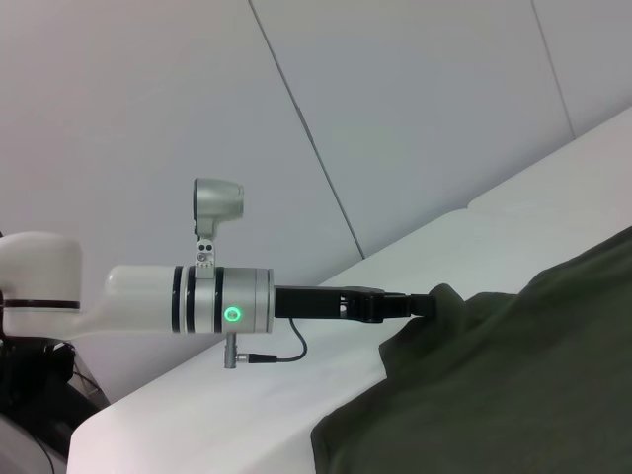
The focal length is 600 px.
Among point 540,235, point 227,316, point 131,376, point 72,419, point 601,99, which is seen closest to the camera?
point 227,316

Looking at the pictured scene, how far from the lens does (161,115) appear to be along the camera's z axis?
73.8 cm

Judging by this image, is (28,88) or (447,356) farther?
(28,88)

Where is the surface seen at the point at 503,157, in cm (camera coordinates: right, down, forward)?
(27.3, -12.3, 90.5)

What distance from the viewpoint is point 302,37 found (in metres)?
0.77

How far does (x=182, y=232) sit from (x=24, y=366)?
3.779 ft

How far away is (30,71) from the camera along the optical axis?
0.68 meters

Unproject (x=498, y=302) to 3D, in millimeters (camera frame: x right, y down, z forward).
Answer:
(166, 59, 564)

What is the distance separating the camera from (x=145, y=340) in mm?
793

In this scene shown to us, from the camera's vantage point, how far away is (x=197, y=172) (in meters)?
0.77

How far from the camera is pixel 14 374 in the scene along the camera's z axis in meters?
1.64

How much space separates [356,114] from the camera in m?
0.82

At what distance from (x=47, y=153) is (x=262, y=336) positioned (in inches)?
13.18

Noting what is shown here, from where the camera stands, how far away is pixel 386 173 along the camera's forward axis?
0.85 m

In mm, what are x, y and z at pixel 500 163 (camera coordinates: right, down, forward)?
(269, -115, 906)

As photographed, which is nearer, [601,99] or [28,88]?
[28,88]

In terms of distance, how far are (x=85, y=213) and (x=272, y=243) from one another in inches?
9.39

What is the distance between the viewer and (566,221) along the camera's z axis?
671 mm

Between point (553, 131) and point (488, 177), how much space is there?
12.8 centimetres

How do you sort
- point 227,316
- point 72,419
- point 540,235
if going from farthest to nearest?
1. point 72,419
2. point 540,235
3. point 227,316

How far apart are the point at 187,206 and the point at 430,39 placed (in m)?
0.40

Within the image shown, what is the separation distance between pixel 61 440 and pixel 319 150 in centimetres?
134.0

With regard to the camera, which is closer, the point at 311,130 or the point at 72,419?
the point at 311,130
